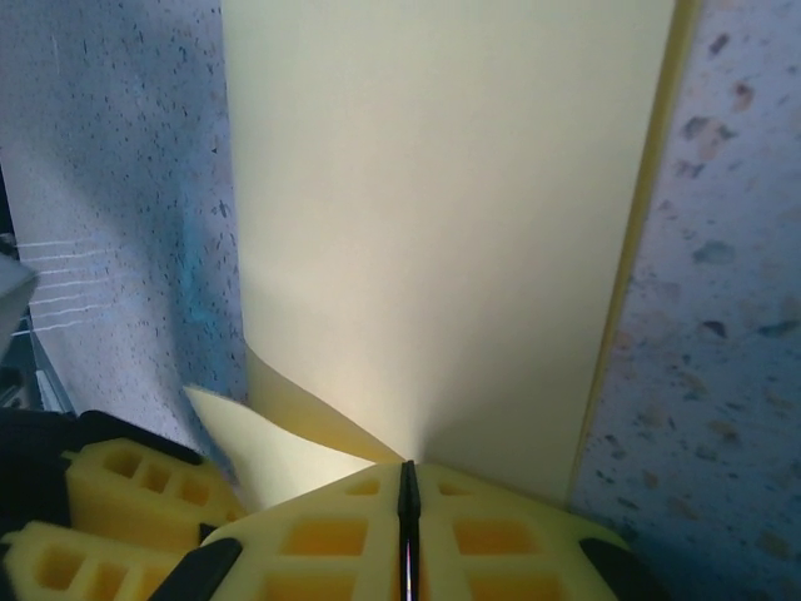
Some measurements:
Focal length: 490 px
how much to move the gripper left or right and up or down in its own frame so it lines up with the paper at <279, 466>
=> 1.4 inches to the left, 1.1 inches down
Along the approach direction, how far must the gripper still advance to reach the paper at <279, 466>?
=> 1.3 inches
